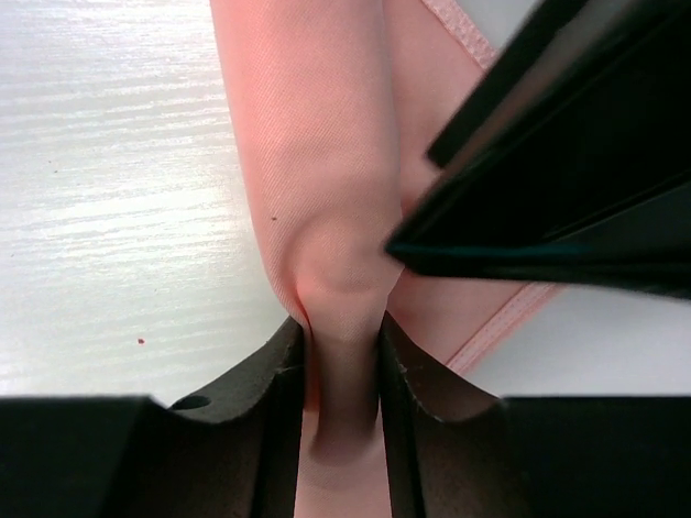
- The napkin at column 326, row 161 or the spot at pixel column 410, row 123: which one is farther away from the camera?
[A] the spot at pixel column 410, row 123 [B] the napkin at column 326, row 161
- [A]
